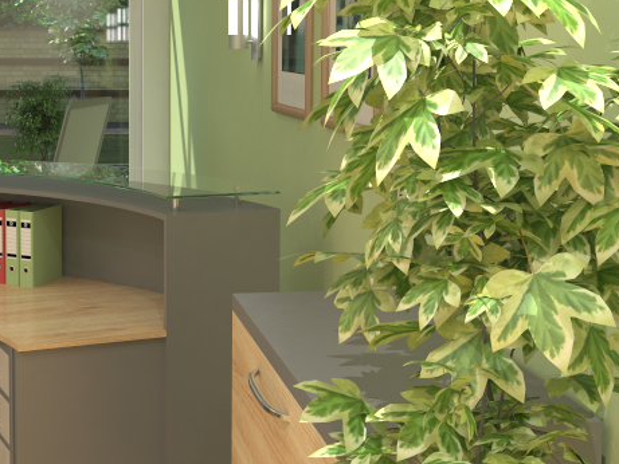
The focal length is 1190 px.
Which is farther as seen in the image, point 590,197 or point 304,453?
point 304,453

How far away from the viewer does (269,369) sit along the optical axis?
257 centimetres

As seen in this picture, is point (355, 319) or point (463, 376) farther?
point (355, 319)

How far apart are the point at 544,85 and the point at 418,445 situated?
57cm

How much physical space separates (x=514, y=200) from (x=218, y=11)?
16.9 feet

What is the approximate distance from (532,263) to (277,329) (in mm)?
1238

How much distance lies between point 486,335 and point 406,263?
6.0 inches

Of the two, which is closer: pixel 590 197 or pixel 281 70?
pixel 590 197

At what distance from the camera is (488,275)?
1.52m

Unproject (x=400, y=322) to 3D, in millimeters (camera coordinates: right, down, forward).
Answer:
(123, 122, 1644)

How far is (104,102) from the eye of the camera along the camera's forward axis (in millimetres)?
7227

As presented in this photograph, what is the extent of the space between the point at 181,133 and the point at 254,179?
3.00 m

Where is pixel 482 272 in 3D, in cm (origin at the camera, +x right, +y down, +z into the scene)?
(22, 5, 152)

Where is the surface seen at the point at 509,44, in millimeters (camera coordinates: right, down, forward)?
(245, -230, 1466)

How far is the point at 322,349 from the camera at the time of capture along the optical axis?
2.52 m

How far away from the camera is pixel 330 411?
1.71 meters

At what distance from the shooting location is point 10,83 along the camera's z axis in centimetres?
910

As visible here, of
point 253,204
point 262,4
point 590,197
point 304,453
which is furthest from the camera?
point 262,4

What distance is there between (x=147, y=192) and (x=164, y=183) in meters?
0.23

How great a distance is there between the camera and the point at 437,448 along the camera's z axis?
70.8 inches

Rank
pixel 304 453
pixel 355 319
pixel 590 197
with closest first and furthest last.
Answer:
1. pixel 590 197
2. pixel 355 319
3. pixel 304 453

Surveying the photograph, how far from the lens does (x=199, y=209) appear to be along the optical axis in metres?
3.83

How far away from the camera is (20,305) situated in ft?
13.4
